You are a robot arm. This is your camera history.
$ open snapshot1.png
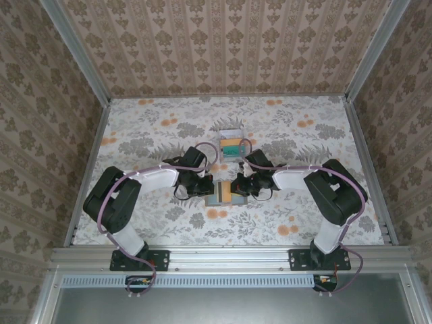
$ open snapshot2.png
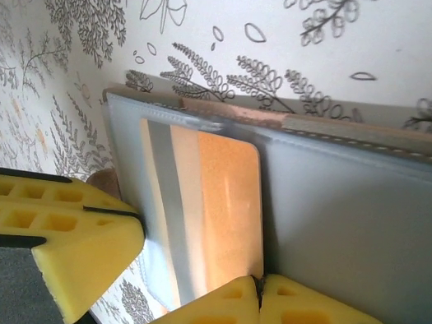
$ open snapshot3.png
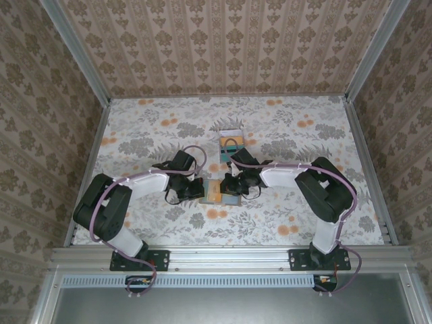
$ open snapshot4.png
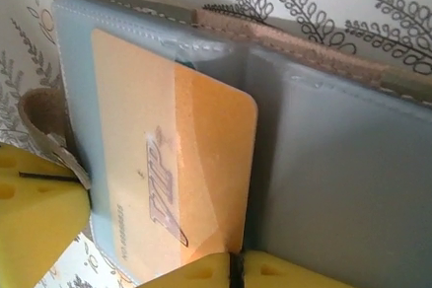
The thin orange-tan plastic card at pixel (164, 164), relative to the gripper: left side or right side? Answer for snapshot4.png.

left

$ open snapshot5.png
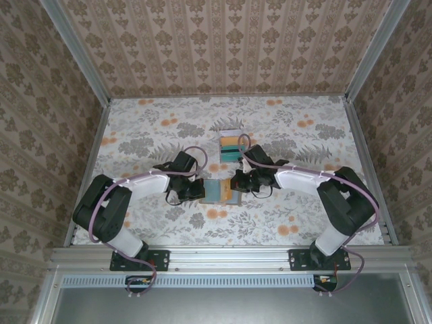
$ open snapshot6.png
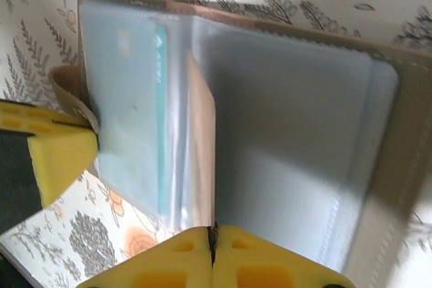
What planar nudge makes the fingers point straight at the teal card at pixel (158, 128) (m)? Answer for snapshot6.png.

left 0.021 metres; up 0.002 metres

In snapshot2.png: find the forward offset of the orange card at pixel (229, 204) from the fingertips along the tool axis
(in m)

0.008 metres

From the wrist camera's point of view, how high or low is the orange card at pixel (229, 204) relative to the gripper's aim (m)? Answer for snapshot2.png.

up 0.025 metres

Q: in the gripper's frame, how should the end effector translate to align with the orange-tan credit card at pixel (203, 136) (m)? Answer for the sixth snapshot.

left 0.002 metres; up 0.010 metres

